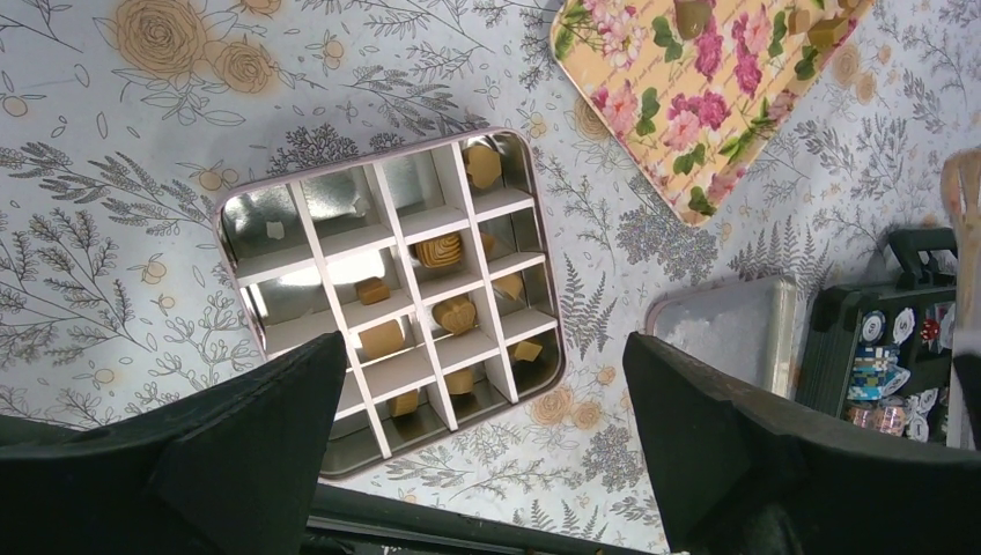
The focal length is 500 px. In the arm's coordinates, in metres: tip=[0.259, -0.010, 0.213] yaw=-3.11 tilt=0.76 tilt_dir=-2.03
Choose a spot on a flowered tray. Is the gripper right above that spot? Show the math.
Flowered tray: at (693, 98)
Where the gripper would land: (366, 252)
Offset right in the image ≈ 0.268 m
Offset up in the image ≈ 0.111 m
Image right, in the arm's axes = (cos(yaw), sin(yaw)) = (cos(-3.11), sin(-3.11)) = (-1.000, -0.032)
Image up, in the arm's axes = (-sin(yaw), cos(yaw)) = (0.032, -1.000)
Move = offset right · image right + offset up · image up = 0.268 · (-1.000, -0.032) + 0.111 · (0.032, -1.000) = (-0.264, -0.120) m
Target = tip + move = (0.259, -0.010) + (-0.264, -0.120) = (-0.005, -0.130) m
Distance to move = √((-0.264)² + (-0.120)²) = 0.290 m
Lined up (within 0.02 m)? 0.290 ≥ 0.02, so no
